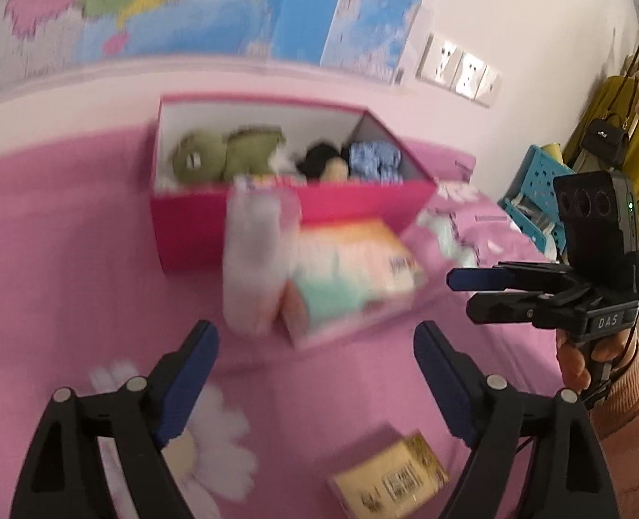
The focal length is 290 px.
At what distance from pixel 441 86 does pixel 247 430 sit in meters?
0.556

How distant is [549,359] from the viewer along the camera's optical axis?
0.880 feet

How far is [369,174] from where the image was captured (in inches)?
12.02

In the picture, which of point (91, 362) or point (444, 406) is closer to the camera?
point (444, 406)

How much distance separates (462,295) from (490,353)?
8.0cm

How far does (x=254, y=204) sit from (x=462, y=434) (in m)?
0.142

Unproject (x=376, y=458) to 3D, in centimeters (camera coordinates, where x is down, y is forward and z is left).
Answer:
(13.0, 15.3, -3.8)

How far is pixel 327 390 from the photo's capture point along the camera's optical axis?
0.202 meters

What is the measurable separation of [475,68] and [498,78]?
0.089 meters

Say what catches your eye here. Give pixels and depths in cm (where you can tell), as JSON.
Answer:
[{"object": "pink box", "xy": [196, 231], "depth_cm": 20.4}, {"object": "blue crate", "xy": [537, 185], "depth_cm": 68.4}, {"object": "clear plastic container", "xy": [256, 264]}, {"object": "colourful tissue pack", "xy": [355, 273], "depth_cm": 21.5}, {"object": "blue checked scrunchie", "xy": [373, 161], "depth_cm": 31.4}, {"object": "green plush", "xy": [219, 154], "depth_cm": 27.3}]

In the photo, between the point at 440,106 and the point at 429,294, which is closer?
the point at 429,294

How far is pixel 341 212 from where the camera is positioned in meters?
0.255

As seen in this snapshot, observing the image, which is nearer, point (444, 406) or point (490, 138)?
point (444, 406)

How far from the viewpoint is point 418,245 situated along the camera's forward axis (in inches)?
13.61

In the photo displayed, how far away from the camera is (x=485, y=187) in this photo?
0.719 metres

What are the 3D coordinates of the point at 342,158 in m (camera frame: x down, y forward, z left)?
(-0.121, 0.330, -0.028)

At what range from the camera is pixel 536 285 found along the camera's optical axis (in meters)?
0.133

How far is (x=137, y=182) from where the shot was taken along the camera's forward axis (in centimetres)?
29.8
